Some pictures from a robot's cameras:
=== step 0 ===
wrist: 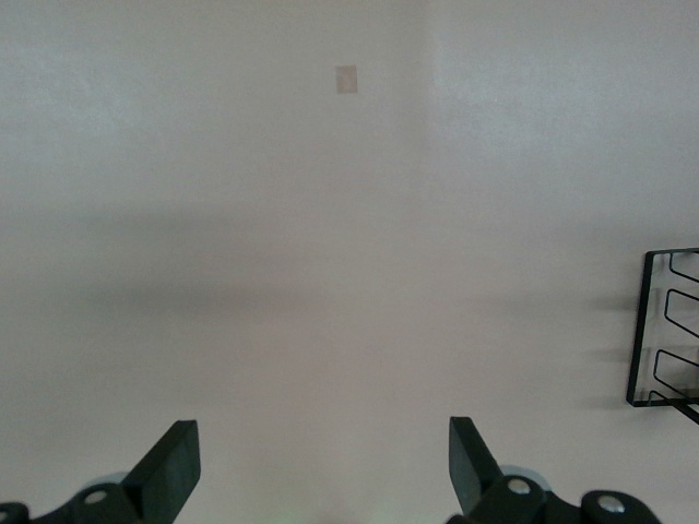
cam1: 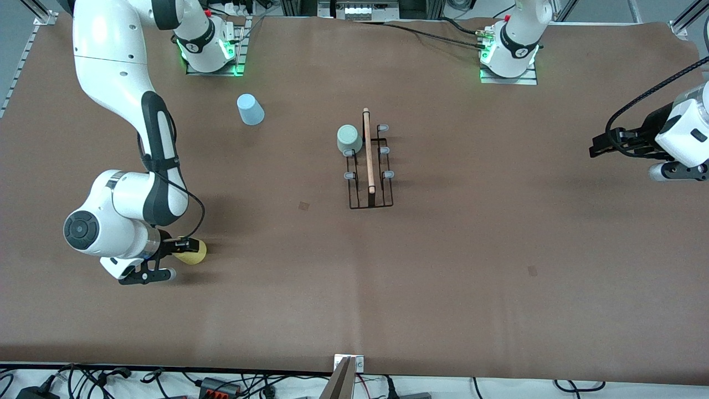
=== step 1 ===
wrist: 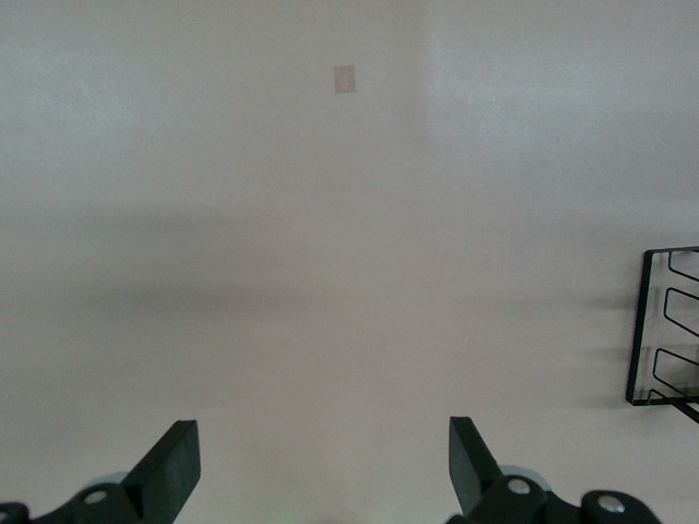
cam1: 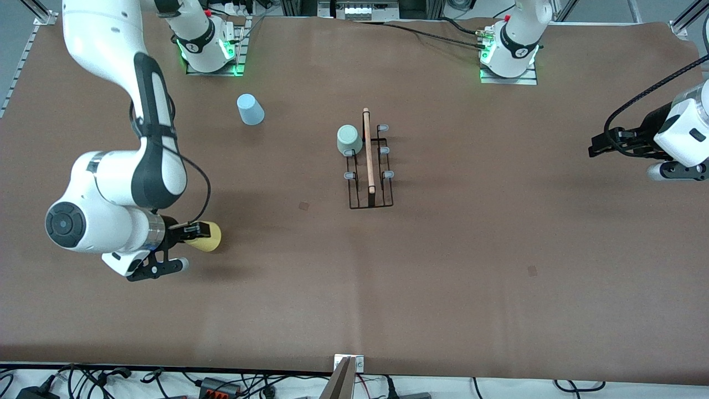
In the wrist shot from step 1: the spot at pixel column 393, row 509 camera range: 64 cm
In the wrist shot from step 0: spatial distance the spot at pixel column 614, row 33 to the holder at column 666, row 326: 38 cm
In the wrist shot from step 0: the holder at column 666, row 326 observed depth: 57 cm
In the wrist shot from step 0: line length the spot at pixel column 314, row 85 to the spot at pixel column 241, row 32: 10 cm
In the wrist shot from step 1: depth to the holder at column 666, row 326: 57 cm
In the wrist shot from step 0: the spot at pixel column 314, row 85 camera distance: 48 cm
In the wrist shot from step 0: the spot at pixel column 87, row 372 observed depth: 57 cm
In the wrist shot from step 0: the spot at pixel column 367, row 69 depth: 48 cm
